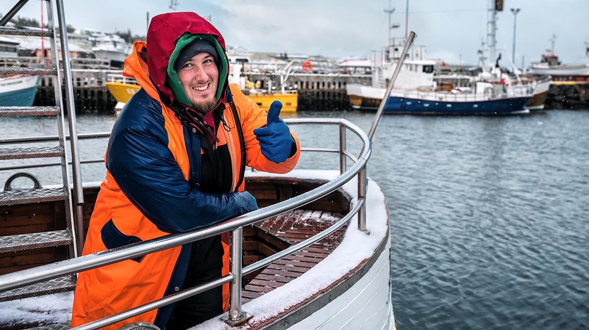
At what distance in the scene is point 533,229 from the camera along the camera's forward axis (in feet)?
41.3

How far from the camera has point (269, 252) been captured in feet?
15.8

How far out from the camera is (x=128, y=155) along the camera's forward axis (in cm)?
203

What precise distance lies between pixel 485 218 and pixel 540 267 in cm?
319

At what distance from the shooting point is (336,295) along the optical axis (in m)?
2.69

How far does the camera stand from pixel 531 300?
9031mm

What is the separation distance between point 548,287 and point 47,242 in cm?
917

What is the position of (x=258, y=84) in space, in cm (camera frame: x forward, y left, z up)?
(4447, 319, 712)

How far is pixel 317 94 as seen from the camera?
175ft

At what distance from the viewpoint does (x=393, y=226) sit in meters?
12.7

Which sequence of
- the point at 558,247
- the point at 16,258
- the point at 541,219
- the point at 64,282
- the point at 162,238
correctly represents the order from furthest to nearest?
the point at 541,219 > the point at 558,247 > the point at 16,258 > the point at 64,282 > the point at 162,238

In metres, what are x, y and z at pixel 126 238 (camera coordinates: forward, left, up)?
(2.19, 0.73, -0.32)

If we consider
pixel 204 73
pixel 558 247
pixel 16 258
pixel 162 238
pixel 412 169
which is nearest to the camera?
pixel 162 238

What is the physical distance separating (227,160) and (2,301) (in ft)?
5.86

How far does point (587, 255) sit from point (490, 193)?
18.2 ft

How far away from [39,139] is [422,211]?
11577mm

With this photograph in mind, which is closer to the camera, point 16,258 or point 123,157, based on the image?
point 123,157

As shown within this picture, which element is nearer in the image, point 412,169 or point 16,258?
point 16,258

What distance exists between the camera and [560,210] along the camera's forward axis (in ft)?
47.1

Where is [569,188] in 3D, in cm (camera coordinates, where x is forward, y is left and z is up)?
(1747, -956, -81)

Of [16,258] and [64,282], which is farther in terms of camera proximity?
[16,258]

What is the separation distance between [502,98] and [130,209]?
4789 centimetres

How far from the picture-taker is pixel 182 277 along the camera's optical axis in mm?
2283
